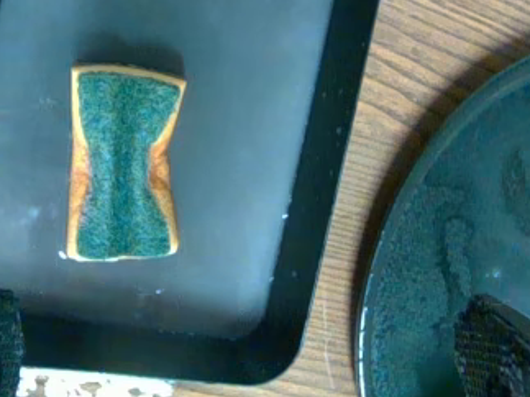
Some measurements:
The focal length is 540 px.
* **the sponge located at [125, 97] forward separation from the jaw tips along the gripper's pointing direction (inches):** 6.3
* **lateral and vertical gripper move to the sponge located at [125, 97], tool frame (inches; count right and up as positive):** -2.1, -0.9
